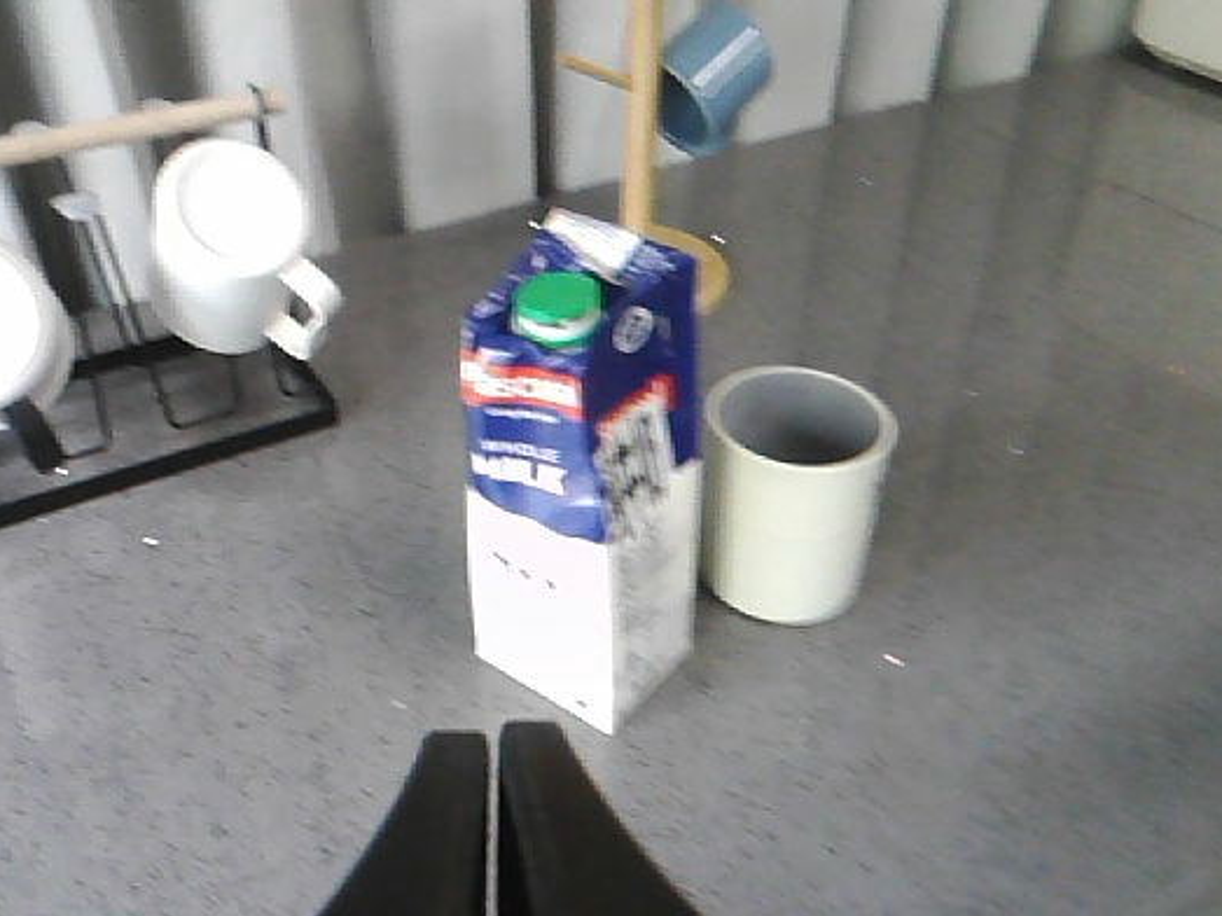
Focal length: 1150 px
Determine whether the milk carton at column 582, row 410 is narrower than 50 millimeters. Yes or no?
No.
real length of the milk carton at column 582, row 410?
215 millimeters.
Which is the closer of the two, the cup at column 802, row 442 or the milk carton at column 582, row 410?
The milk carton.
